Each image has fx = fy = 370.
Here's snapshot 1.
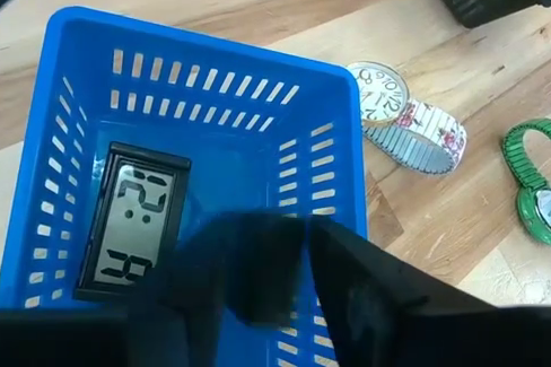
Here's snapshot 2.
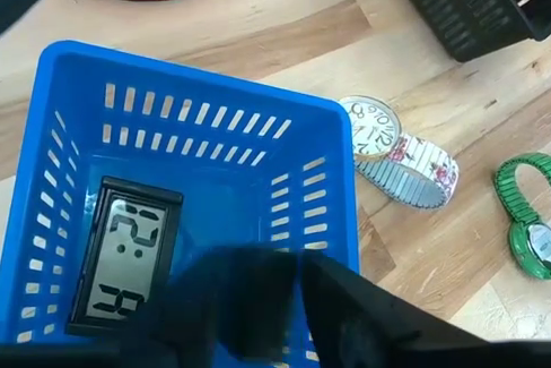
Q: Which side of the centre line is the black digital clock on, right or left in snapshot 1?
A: left
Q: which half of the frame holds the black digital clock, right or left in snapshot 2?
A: left
